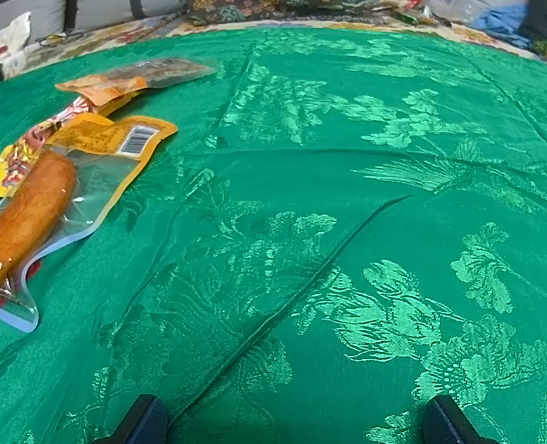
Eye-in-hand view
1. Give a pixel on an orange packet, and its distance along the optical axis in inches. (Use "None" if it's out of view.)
(107, 88), 11.3 in
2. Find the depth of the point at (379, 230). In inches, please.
Maybe 6.9 in.
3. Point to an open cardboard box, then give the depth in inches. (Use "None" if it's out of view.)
None
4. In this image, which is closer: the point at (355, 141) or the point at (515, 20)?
That's the point at (355, 141).
